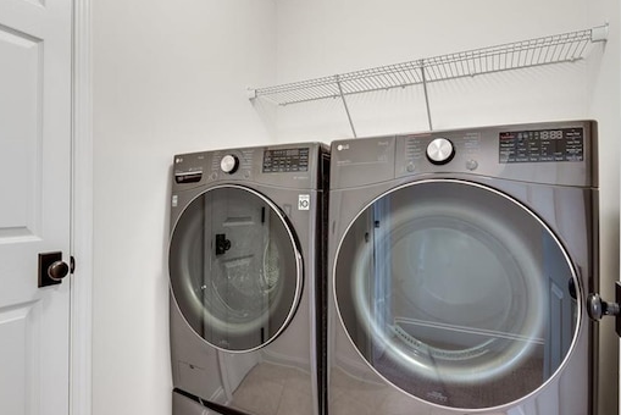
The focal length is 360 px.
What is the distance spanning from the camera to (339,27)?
208 centimetres

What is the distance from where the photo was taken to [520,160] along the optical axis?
98 centimetres

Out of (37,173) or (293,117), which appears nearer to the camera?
(37,173)

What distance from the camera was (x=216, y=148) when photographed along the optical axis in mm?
1755

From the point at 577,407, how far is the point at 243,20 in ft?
6.97

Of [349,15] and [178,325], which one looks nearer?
[178,325]

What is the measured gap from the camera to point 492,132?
102 cm

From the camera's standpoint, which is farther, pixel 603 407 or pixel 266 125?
pixel 266 125

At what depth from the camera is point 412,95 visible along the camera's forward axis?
1916mm

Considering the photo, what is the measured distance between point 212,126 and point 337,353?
3.85 ft

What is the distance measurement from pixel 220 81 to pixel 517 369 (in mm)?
1670

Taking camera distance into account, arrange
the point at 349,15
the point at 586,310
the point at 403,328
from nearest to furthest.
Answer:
1. the point at 586,310
2. the point at 403,328
3. the point at 349,15

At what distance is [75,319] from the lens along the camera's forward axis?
1.14m

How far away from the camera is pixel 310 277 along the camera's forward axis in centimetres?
120

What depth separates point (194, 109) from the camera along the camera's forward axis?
1620 mm

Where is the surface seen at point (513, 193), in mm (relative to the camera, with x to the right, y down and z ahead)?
(540, -39, 985)

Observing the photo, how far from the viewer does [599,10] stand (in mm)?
1381

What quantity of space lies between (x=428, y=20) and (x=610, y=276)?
1.40 m

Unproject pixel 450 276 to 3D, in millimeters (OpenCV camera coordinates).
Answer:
(404, 198, 1067)

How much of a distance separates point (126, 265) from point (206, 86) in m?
0.90

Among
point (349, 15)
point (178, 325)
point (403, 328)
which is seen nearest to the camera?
point (403, 328)

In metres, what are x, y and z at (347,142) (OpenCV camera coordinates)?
(0.12, -0.22, 1.19)

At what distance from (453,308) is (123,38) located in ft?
4.76
